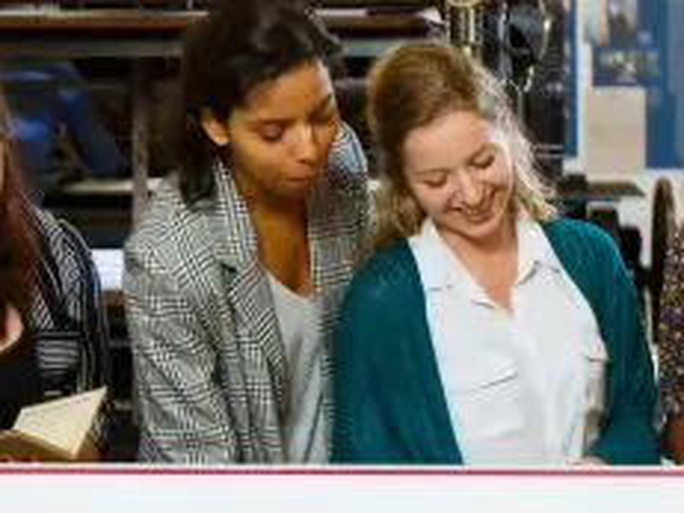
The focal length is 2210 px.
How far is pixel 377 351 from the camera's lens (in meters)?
2.55

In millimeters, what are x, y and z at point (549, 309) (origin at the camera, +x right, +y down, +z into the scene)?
(244, 63, 2602)

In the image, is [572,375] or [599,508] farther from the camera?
[572,375]

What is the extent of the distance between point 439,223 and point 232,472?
0.76 m

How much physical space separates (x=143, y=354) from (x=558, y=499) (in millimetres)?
817

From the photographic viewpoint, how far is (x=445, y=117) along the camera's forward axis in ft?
8.45

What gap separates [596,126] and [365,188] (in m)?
5.32

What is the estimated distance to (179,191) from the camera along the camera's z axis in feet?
8.88

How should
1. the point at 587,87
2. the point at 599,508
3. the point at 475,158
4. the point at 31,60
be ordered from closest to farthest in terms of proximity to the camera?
the point at 599,508, the point at 475,158, the point at 31,60, the point at 587,87

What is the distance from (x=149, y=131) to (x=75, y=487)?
2.96m

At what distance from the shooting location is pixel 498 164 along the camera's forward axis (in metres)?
2.60

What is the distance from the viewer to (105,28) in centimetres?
445

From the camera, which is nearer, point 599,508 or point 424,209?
point 599,508

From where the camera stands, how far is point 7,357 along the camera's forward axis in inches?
107

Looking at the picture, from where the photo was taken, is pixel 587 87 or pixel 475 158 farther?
pixel 587 87

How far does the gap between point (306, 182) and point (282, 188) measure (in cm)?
3

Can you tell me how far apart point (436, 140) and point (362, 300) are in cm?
21

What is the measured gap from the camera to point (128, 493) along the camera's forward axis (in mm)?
1950

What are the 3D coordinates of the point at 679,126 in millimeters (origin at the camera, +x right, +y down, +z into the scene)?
(1241, -479, 8106)

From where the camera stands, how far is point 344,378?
8.50ft

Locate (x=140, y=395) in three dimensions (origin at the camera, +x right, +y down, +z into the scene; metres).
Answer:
(-0.24, 0.17, 2.64)

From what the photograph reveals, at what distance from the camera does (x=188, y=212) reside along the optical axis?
2664 millimetres

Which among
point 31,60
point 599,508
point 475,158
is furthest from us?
point 31,60
